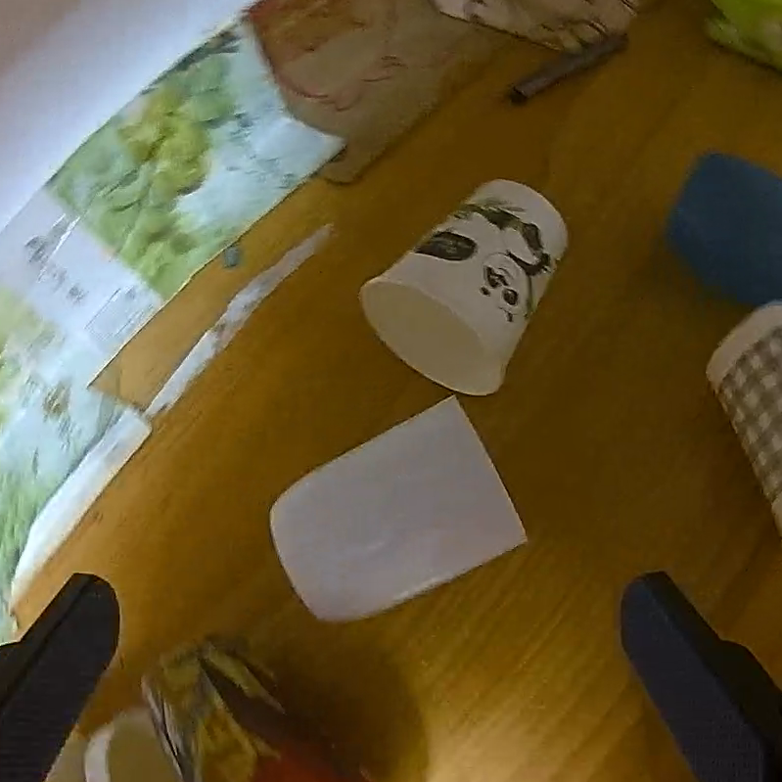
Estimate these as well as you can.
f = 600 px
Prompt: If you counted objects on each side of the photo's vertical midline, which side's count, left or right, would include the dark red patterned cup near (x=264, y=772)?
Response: left

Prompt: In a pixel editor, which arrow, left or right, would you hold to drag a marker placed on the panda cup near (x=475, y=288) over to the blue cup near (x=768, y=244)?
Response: right

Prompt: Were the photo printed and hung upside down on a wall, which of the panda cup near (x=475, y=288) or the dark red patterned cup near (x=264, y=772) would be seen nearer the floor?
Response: the panda cup

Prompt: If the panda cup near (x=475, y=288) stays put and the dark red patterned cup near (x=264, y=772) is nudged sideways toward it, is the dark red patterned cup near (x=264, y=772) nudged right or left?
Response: right

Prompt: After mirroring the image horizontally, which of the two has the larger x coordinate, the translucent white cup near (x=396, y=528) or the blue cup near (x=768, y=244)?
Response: the translucent white cup

